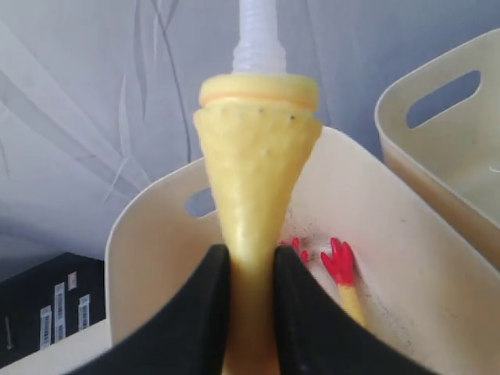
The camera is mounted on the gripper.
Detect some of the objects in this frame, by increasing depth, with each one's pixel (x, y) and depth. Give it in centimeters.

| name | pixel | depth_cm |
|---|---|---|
| white plastic bin | [424, 291] | 23.8 |
| red toy hand | [340, 266] | 34.0 |
| white plastic bin | [449, 158] | 36.4 |
| white plastic bin | [62, 358] | 36.9 |
| black box | [23, 296] | 70.8 |

